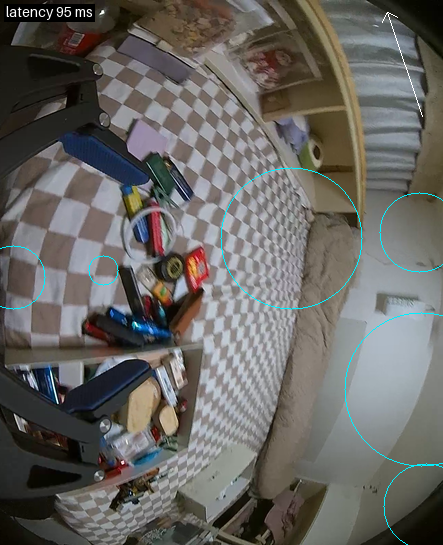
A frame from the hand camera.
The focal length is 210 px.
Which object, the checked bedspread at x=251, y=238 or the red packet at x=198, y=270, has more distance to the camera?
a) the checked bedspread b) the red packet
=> a
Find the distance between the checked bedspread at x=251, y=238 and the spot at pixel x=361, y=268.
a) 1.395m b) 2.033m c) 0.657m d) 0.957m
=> d
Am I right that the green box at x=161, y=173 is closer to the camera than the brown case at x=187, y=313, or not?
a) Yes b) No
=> a
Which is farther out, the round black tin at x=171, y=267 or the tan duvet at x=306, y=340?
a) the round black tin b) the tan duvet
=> b
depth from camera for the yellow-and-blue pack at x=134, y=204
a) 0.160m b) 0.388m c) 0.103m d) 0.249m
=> d
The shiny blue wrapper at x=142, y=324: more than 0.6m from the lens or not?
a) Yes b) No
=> b
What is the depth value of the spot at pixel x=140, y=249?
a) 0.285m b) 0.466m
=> a
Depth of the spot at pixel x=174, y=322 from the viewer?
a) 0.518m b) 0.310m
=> b
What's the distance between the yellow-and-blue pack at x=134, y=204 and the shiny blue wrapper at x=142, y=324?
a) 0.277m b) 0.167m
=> b
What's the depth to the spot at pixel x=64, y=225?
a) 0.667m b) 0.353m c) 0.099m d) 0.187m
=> d
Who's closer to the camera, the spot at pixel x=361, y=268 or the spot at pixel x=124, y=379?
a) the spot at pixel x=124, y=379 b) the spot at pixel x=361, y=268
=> a
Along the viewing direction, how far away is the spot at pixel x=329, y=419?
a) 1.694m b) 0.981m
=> b
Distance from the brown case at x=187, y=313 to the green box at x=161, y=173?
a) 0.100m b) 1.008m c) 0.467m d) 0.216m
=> d
